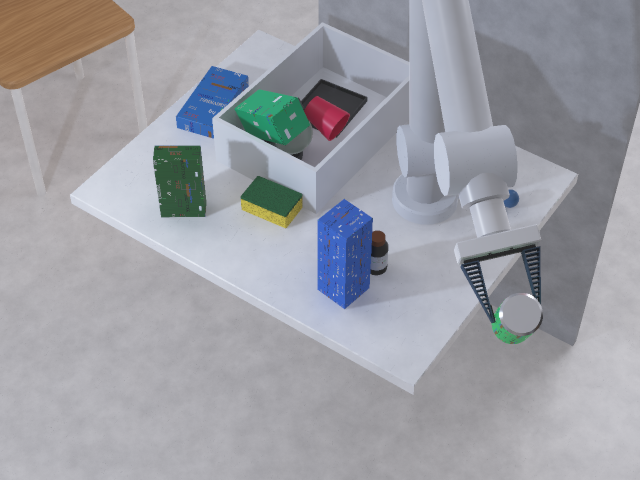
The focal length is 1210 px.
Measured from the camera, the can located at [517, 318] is 1.8 m away.
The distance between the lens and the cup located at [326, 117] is 2.5 m.
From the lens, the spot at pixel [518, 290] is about 3.3 m away.
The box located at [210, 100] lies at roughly 2.6 m from the camera.
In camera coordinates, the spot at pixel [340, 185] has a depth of 2.5 m.
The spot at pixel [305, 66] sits 2.7 m from the camera.
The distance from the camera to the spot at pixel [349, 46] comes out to 2.6 m.
